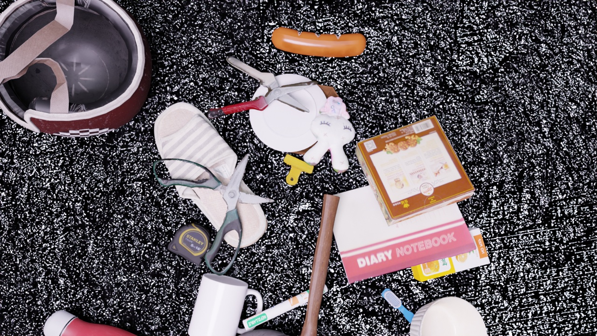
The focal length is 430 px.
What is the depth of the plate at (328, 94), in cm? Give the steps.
Edge pixels: (330, 86), (304, 154)
Real size parallel to the image plane: about 12.6 cm
Size in the image = sqrt((330 - 304)^2 + (154 - 86)^2) = 73 px
Distance = focal length * real size / size in the image = 430 * 12.6 / 73 = 74.2 cm
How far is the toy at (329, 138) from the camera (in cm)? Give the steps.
Edge pixels: (330, 96), (315, 165)
Real size parallel to the image plane: about 11.6 cm
Size in the image = sqrt((330 - 315)^2 + (165 - 96)^2) = 71 px
Distance = focal length * real size / size in the image = 430 * 11.6 / 71 = 70.3 cm
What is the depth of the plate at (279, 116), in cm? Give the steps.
Edge pixels: (287, 74), (287, 152)
Real size parallel to the image plane: about 13.2 cm
Size in the image = 152 - 74 = 78 px
Distance = focal length * real size / size in the image = 430 * 13.2 / 78 = 72.8 cm
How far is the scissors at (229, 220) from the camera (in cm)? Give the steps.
Edge pixels: (163, 158), (222, 275)
Real size parallel to the image plane: about 20.9 cm
Size in the image = sqrt((222 - 163)^2 + (275 - 158)^2) = 131 px
Distance = focal length * real size / size in the image = 430 * 20.9 / 131 = 68.6 cm
